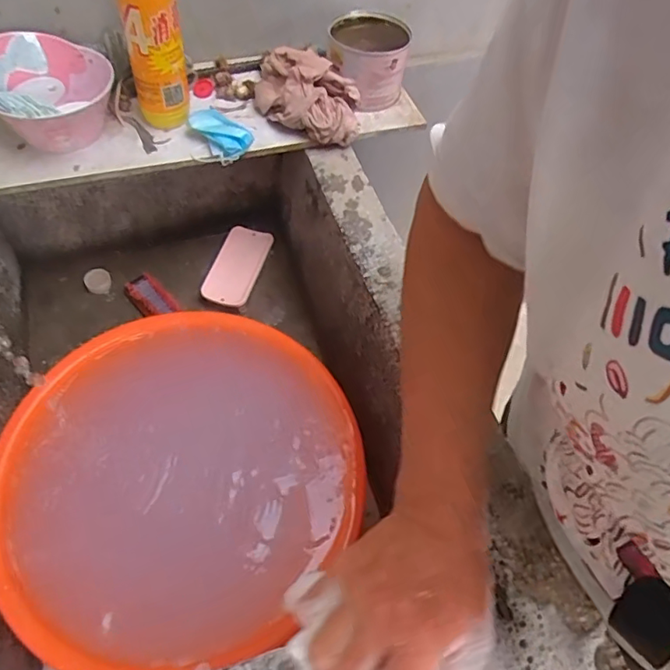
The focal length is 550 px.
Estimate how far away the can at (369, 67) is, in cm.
68.2
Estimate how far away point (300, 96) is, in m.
0.602
